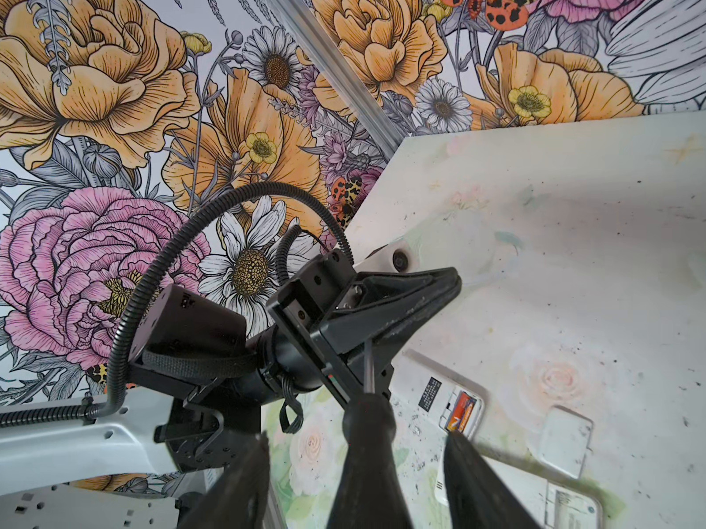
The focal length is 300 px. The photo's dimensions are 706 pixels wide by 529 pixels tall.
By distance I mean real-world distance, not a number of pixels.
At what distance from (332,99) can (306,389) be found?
2.120 feet

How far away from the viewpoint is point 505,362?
0.34 m

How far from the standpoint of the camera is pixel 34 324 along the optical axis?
521 millimetres

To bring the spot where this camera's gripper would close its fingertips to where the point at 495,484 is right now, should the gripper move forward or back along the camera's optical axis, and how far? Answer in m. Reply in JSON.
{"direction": "back", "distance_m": 0.024}

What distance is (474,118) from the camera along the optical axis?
0.56m

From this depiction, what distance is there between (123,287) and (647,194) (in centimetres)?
80.9

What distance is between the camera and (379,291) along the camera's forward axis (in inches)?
7.94

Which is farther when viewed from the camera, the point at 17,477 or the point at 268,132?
the point at 268,132

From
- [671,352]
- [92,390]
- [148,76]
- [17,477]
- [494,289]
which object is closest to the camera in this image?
[17,477]

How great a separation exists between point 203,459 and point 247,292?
49.6 centimetres

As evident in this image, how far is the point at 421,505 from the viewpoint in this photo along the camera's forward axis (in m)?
0.32

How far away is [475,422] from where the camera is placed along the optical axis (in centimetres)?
32.1

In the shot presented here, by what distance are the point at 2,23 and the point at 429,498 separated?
81.0cm

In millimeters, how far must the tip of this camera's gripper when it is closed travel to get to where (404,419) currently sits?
335

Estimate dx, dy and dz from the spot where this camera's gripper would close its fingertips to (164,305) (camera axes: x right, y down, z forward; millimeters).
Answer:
(-122, -30, 100)

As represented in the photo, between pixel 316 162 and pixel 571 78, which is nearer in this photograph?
pixel 571 78

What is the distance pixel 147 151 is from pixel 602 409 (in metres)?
0.73

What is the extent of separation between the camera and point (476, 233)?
457 mm

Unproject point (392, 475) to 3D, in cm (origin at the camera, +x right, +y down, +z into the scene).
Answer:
(1.0, 4.9, 7.1)

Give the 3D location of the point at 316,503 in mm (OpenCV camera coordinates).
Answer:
(-52, 325, 415)

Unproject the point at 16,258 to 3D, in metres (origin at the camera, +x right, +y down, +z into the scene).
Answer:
(-0.549, -0.008, 0.493)

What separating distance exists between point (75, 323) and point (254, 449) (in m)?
0.67

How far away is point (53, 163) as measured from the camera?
19.36 inches

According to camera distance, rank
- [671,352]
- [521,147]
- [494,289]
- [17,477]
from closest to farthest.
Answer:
[17,477] < [671,352] < [494,289] < [521,147]

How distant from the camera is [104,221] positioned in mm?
538

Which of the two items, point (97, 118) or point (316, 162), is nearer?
point (97, 118)

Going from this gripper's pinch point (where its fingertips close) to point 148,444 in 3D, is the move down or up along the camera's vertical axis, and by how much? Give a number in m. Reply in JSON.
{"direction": "down", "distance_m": 0.074}
